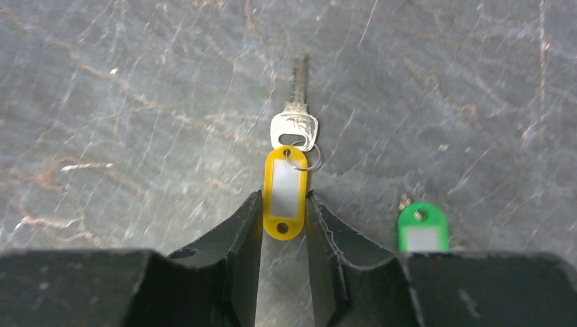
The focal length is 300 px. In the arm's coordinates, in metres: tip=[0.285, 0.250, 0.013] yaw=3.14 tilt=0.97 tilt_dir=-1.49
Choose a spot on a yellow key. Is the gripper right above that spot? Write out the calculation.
Yellow key: pixel (285, 180)
Where the gripper would land: (284, 197)
Offset right in the image ≈ 0.000 m
Offset up in the image ≈ 0.009 m
Image right, in the arm's axes = (cos(yaw), sin(yaw)) = (cos(3.14), sin(3.14)) = (-1.000, 0.002)
Image up, in the arm's axes = (-sin(yaw), cos(yaw)) = (-0.002, -1.000)
Move = offset right × image right + offset up × image up = 0.000 × (-1.000, 0.002) + 0.009 × (-0.002, -1.000) = (0.000, -0.009) m
New position = tip + move = (0.285, 0.250) + (0.000, -0.009) = (0.285, 0.241) m
Distance to move = √(0.000² + (-0.009)²) = 0.009 m
Lined up (within 0.02 m)? 0.009 < 0.02, so yes
